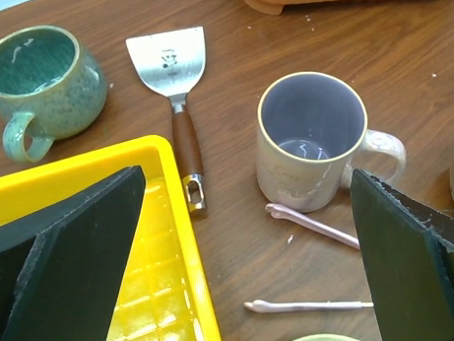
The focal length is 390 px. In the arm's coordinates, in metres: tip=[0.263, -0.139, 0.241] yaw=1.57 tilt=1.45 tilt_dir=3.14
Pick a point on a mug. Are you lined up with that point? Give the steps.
Mug: pixel (40, 94)
Spot straight below the gripper: (255, 292)
Gap right in the image ≈ -0.195 m
Gap up in the image ≈ 0.150 m
Image right, in the arm's axes = (cos(yaw), sin(yaw)) = (cos(1.57), sin(1.57)) = (0.001, 1.000)
Image up, in the arm's axes = (-sin(yaw), cos(yaw)) = (-1.000, 0.001)
Move = gap right × image right + gap up × image up = -0.195 × (0.001, 1.000) + 0.150 × (-1.000, 0.001) = (-0.150, -0.195) m
Goal = tip + move = (0.263, -0.139) + (-0.150, -0.195) = (0.113, -0.334) m
Length of the move = √((-0.150)² + (-0.195)²) = 0.246 m
Lined up (within 0.02 m)? 0.246 ≥ 0.02, so no
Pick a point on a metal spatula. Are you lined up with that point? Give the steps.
Metal spatula: pixel (167, 59)
Spot straight below the gripper: (255, 292)
Gap right in the image ≈ -0.105 m
Gap up in the image ≈ 0.249 m
Image right, in the arm's axes = (cos(yaw), sin(yaw)) = (cos(1.57), sin(1.57)) = (0.001, 1.000)
Image up, in the arm's axes = (-sin(yaw), cos(yaw)) = (-1.000, 0.001)
Move = gap right × image right + gap up × image up = -0.105 × (0.001, 1.000) + 0.249 × (-1.000, 0.001) = (-0.249, -0.105) m
Goal = tip + move = (0.263, -0.139) + (-0.249, -0.105) = (0.014, -0.244) m
Length of the move = √((-0.249)² + (-0.105)²) = 0.270 m
Lined up (within 0.02 m)? 0.270 ≥ 0.02, so no
